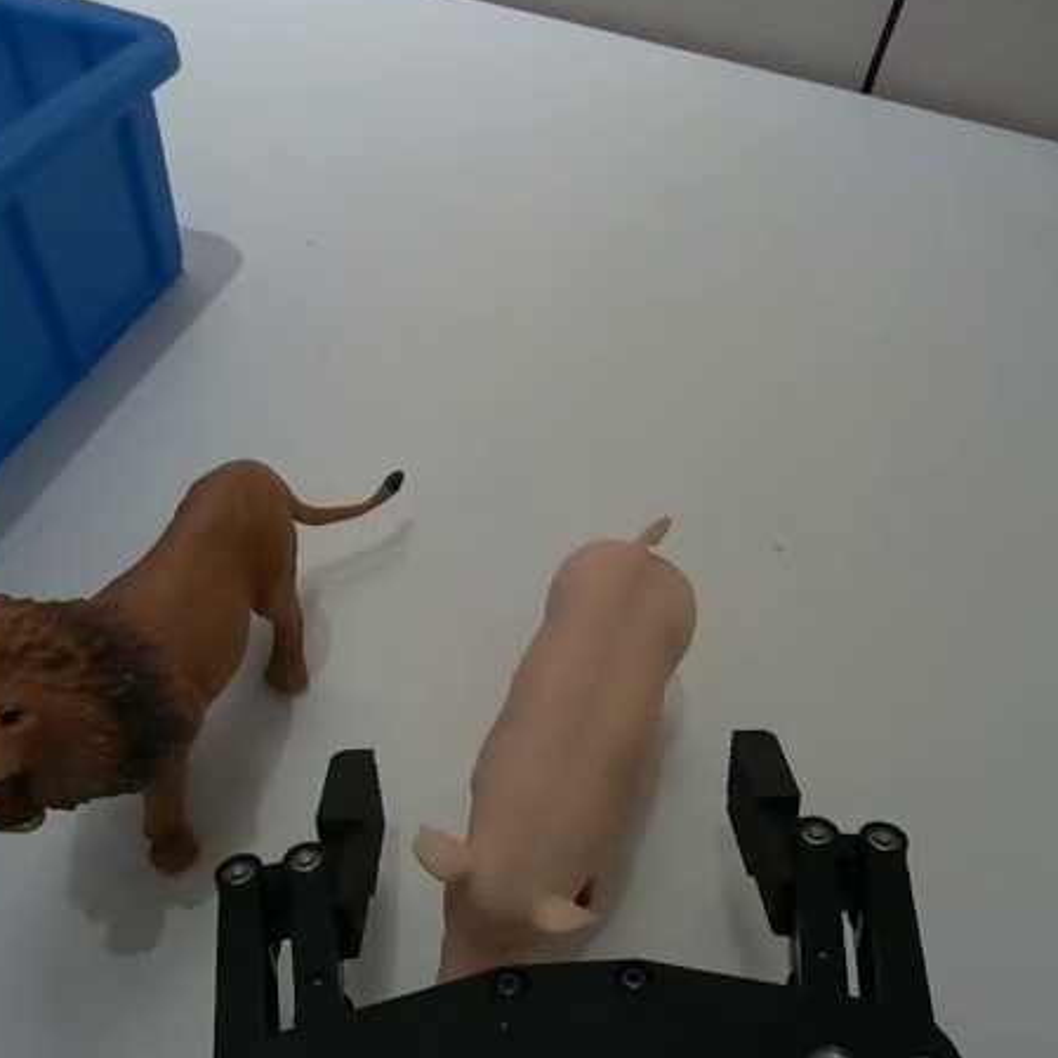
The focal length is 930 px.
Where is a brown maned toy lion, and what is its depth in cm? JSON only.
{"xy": [57, 703], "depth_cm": 12.9}
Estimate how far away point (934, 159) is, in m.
0.40
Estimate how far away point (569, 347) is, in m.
0.29
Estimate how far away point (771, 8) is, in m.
0.42
